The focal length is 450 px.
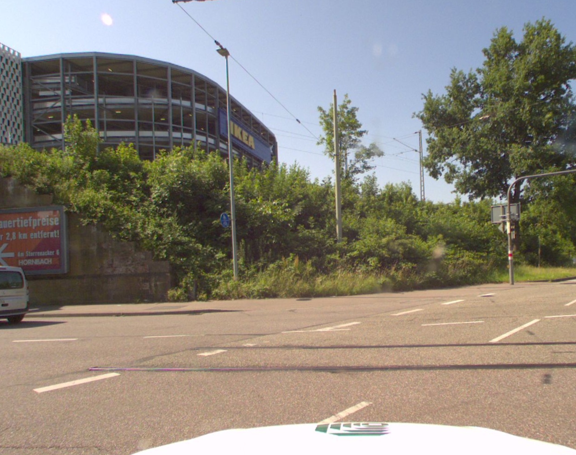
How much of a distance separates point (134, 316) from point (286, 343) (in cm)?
908

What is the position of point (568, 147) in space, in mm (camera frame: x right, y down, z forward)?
(24466, -6881, 36611)

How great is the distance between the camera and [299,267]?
774 inches

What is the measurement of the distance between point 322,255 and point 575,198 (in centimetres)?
2161

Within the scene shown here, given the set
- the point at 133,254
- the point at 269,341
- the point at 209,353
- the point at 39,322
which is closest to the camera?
the point at 209,353

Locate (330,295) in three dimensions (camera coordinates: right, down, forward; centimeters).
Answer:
(186, 276, 1835)

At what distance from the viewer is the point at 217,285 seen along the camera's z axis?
1888 centimetres

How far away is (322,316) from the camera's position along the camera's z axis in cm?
1220

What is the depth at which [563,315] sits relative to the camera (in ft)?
31.1

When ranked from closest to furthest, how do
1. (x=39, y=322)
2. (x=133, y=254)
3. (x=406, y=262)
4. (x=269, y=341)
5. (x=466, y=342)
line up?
(x=466, y=342)
(x=269, y=341)
(x=39, y=322)
(x=133, y=254)
(x=406, y=262)

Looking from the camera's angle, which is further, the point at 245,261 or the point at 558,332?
the point at 245,261

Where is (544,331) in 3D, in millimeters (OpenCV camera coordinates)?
(4767, 1901, 7693)

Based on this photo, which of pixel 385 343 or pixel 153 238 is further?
pixel 153 238

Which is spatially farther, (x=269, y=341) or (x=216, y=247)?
(x=216, y=247)

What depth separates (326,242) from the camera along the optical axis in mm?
22936

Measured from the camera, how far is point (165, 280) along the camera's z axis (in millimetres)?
18941

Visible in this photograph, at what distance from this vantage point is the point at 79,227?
20.1m

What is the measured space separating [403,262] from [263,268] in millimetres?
6590

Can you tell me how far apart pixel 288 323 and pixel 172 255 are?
10036 millimetres

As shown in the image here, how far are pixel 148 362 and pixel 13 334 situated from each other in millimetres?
6956

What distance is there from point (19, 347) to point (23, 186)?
518 inches

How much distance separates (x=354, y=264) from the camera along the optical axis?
20784 millimetres

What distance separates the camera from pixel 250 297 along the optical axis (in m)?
18.2
